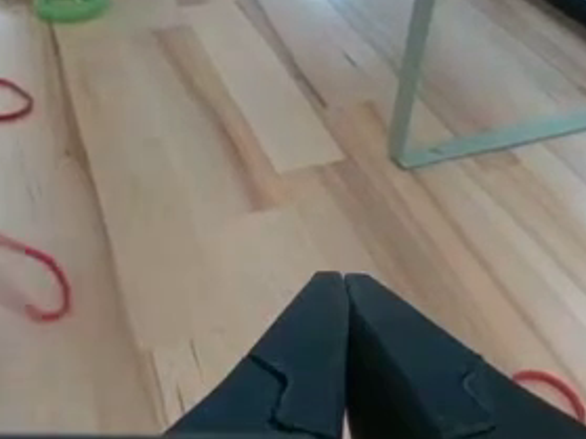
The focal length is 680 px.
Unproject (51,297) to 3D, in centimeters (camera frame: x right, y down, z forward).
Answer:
(-10.3, 3.3, 29.3)

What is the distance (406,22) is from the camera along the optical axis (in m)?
0.511

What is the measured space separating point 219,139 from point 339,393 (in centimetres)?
32.5

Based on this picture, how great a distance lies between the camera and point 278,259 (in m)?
0.319

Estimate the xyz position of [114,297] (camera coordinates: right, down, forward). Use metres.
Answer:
(-0.077, 0.033, 0.295)

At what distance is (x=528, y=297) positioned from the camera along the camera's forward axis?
1.025 ft

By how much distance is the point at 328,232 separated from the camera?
33.5 cm

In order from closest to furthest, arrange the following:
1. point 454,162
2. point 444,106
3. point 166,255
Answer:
point 166,255 < point 454,162 < point 444,106

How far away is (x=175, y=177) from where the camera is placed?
0.358 m

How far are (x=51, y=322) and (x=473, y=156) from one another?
24.2cm

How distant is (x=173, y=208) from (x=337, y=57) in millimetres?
185

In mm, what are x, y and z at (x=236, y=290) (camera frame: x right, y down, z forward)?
(-25, 31, 303)

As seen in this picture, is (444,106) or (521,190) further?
(444,106)

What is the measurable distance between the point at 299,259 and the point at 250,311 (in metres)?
0.039

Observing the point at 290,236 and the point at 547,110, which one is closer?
the point at 290,236

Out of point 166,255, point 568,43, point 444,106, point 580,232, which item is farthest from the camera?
point 568,43

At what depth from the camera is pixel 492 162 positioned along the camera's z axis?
38.7 centimetres

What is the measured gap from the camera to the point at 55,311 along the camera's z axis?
28.7 cm

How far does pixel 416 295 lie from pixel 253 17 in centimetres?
27.6

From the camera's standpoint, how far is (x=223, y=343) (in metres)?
0.282

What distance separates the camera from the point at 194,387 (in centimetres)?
26.6

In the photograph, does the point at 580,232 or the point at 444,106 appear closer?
the point at 580,232

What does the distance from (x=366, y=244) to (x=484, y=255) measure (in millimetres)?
57
